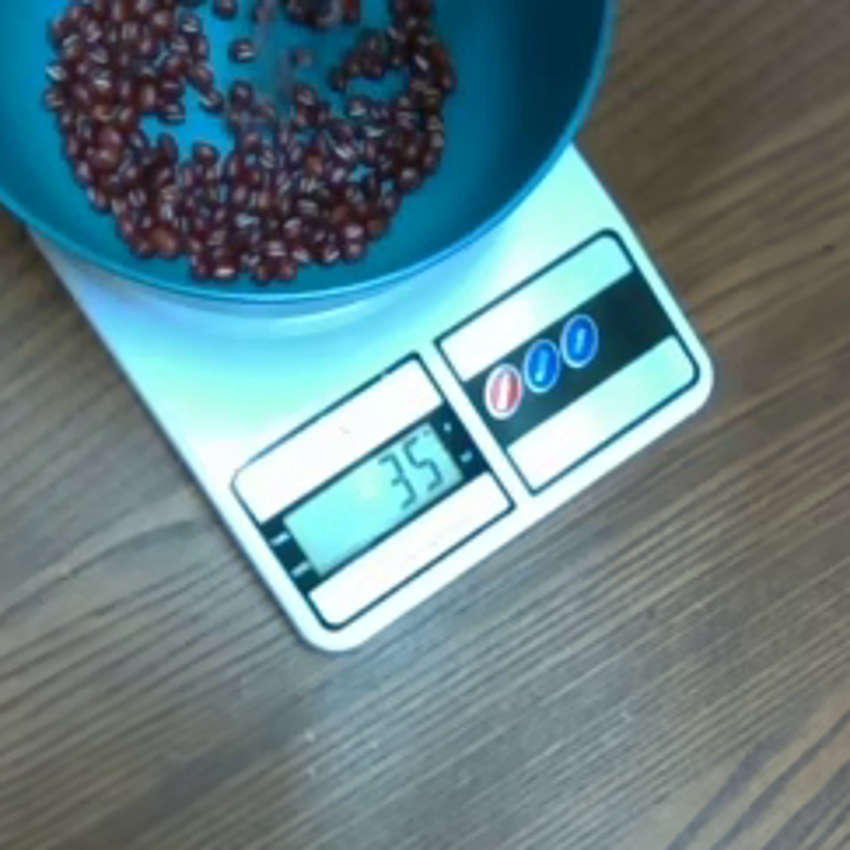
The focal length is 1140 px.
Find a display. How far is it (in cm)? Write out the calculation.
Location: (397, 484)
Endpoints: (303, 547), (445, 451)
Size in pixels = √((445 − 303)² + (547 − 451)²) = 171 px
True size ≈ 5.0 cm
Depth = focal length × true size ÷ size in pixels = 1140 × 5.0 ÷ 171 = 33.3 cm
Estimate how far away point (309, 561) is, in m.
0.33
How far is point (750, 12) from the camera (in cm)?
38.7
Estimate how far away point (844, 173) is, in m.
0.39
